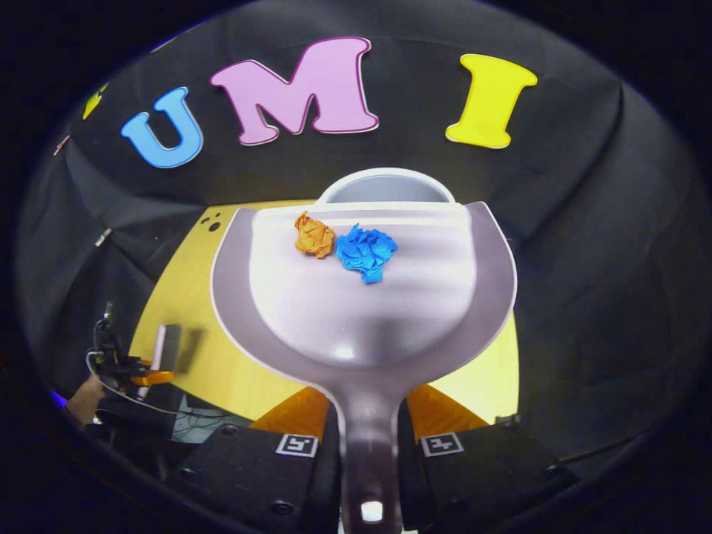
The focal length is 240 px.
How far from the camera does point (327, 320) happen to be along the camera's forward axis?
16.3 centimetres

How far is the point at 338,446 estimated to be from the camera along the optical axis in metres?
0.064

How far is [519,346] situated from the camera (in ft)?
1.466

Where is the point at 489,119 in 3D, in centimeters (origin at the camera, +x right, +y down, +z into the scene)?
(27.1, -35.3, 34.1)

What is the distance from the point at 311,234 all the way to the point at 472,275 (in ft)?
0.428

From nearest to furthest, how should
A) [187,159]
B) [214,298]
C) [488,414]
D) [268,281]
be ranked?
[214,298] < [268,281] < [488,414] < [187,159]

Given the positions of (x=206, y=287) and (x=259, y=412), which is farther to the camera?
(x=206, y=287)

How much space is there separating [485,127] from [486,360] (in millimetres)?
570

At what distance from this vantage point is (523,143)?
0.368 metres

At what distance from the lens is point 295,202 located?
72.0cm

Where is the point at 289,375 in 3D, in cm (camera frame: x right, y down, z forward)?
(-3.5, 6.4, 10.9)

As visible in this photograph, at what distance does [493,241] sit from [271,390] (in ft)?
1.696

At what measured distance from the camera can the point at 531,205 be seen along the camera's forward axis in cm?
54.1

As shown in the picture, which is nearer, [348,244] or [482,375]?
[348,244]

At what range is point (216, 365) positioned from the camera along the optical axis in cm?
47.4

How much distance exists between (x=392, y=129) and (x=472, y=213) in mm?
382

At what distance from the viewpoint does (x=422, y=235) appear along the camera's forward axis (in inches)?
7.33

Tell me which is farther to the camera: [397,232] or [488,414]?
[488,414]

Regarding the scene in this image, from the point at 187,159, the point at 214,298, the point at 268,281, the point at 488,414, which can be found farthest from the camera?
the point at 187,159

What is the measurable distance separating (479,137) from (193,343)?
0.920m

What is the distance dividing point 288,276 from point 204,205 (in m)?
0.827

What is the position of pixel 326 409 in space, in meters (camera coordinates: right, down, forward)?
(-0.015, 0.076, 0.094)

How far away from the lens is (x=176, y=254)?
2.397 ft
